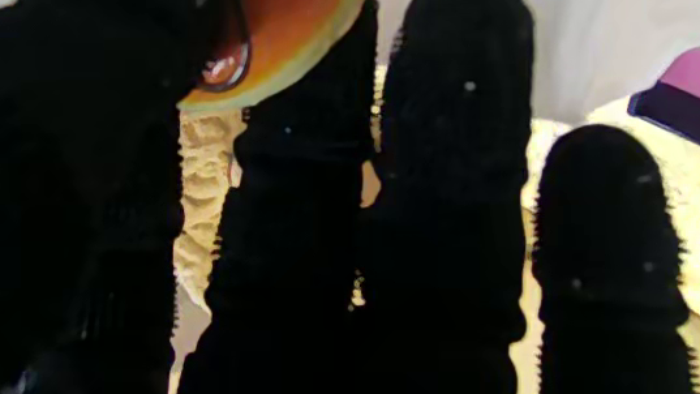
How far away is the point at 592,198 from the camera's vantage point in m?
0.121

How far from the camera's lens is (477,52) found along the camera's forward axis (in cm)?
9.9

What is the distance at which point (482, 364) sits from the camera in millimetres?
111

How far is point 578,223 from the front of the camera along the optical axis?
0.121m

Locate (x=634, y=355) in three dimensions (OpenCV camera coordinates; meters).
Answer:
(0.042, 0.023, 0.119)

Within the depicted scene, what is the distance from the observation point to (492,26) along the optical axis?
0.327 ft

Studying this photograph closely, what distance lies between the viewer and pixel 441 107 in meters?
0.102

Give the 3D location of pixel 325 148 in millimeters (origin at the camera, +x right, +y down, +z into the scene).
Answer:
(-5, -9, 124)

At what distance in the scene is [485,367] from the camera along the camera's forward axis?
11.1cm

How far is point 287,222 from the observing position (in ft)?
0.403

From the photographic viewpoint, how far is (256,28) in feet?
0.334
